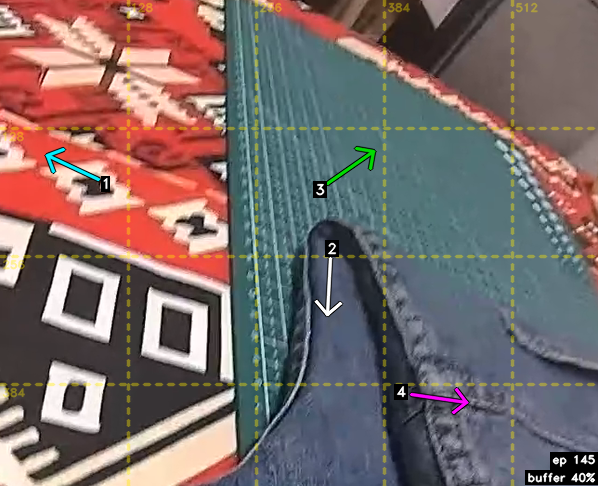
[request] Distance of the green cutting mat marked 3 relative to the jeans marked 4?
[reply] 21.9 cm
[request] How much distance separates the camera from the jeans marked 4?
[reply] 22.2 cm
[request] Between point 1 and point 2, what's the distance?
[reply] 12.3 cm
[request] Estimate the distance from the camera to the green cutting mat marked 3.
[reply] 41.2 cm
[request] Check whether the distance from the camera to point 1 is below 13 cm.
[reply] no
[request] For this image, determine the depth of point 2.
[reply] 24.3 cm
